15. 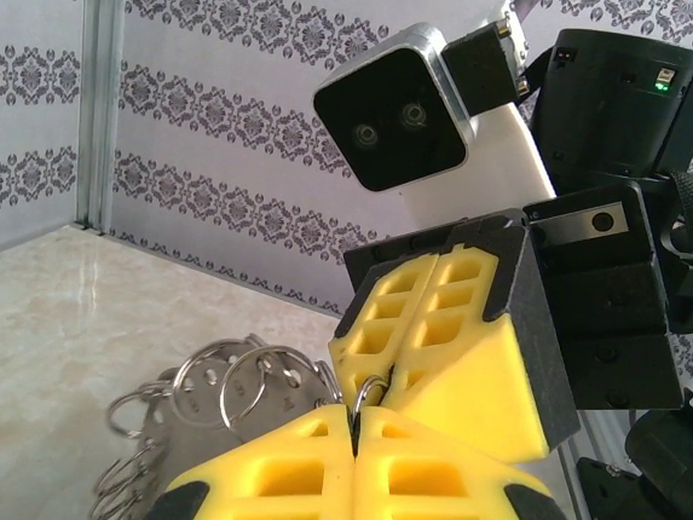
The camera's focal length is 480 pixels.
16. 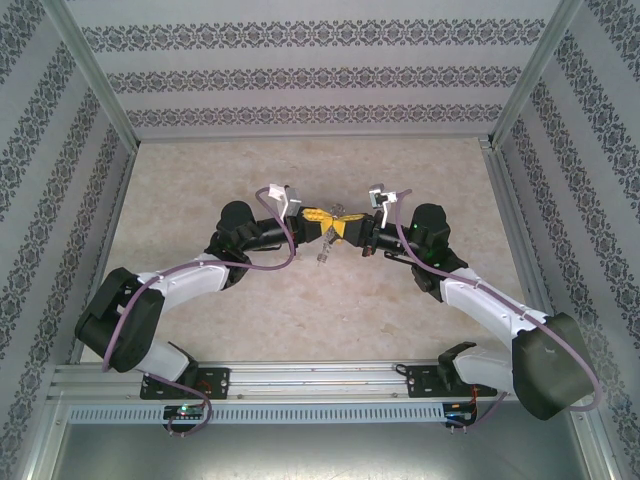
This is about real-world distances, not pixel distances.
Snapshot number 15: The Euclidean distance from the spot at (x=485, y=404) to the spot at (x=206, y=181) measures 0.693 metres.
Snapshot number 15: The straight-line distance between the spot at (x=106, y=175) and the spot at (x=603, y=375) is 0.782 metres.
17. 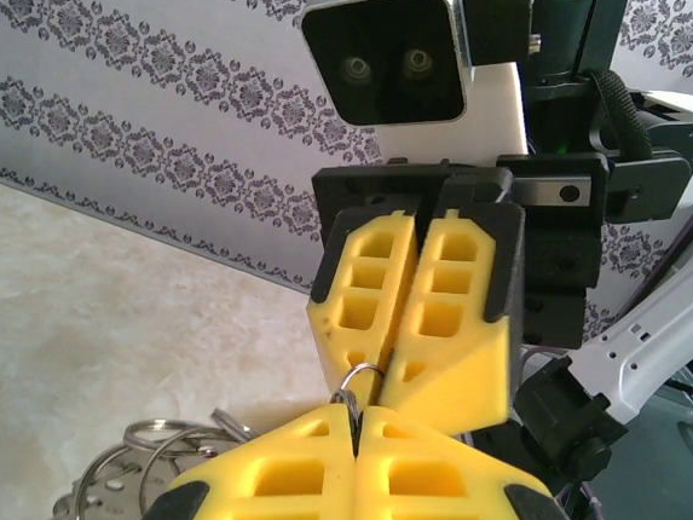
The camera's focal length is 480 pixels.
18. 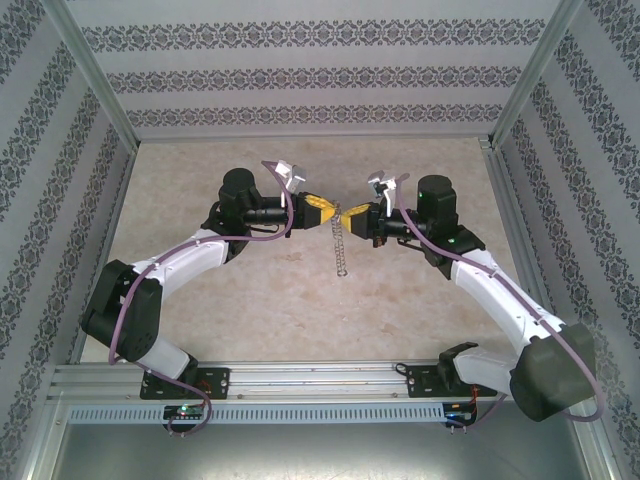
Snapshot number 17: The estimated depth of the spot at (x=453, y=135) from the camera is 0.160 metres.
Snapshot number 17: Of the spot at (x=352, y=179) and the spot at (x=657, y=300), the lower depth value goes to the spot at (x=352, y=179).
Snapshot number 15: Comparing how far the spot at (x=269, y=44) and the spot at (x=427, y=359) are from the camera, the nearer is the spot at (x=427, y=359).
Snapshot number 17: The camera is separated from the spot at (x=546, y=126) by 0.238 metres.
